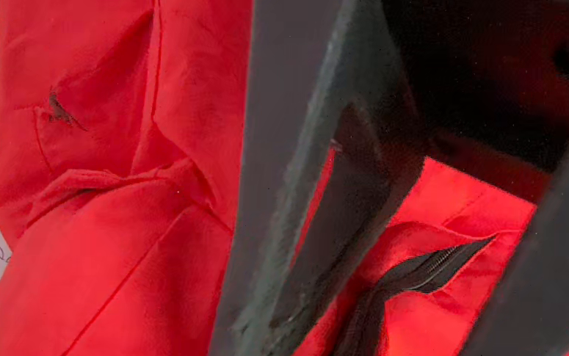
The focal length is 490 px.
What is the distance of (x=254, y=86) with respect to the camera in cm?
8.4

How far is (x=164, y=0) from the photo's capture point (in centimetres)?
20.2

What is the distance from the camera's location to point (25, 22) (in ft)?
0.792

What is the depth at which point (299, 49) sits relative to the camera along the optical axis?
0.079 metres

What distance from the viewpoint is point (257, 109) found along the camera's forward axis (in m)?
0.084

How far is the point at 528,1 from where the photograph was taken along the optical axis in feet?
0.210

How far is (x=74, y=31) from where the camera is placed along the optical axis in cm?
23.4

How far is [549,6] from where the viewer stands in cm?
6.2

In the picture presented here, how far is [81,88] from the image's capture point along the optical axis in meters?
0.224
